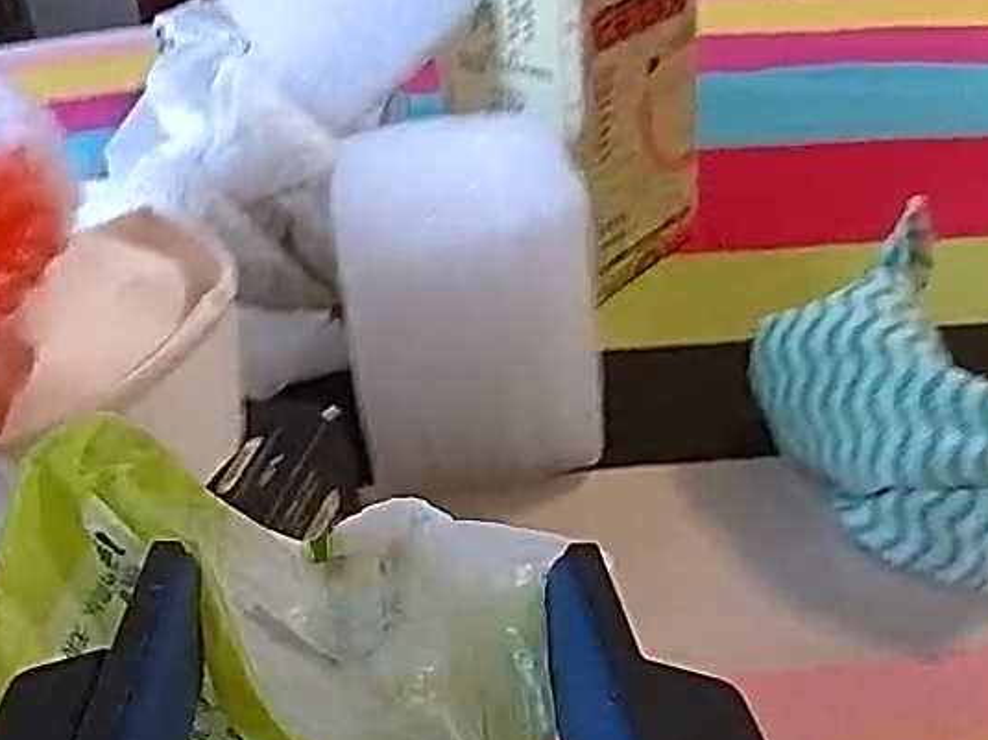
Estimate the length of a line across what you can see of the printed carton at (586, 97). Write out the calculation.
Physical size ≈ 6.9 cm
Endpoints: (443, 101), (696, 94)
Size in the image = √((696 - 443)² + (101 - 94)²) = 253 px
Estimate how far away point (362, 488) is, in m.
0.255
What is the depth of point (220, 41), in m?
0.293
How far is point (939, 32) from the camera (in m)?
0.438
